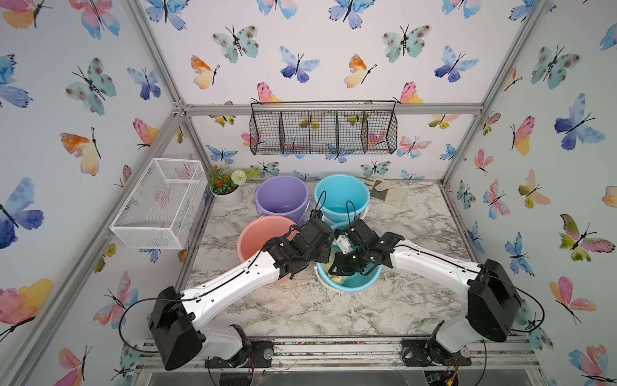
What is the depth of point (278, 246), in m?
0.54
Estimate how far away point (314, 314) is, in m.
0.83
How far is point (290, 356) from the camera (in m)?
0.76
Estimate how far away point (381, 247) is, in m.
0.60
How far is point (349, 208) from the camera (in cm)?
90.5
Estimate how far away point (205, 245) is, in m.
1.00
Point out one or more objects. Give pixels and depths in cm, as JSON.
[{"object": "pink plastic bucket", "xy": [250, 234], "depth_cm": 83.7}, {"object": "potted flower plant", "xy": [226, 187], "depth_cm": 102.1}, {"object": "beige patterned folded cloth", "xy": [382, 189], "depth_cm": 119.8}, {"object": "purple plastic bucket", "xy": [285, 194], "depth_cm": 95.2}, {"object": "aluminium front rail", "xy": [286, 352], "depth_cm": 76.4}]
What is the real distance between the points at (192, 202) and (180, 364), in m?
0.42
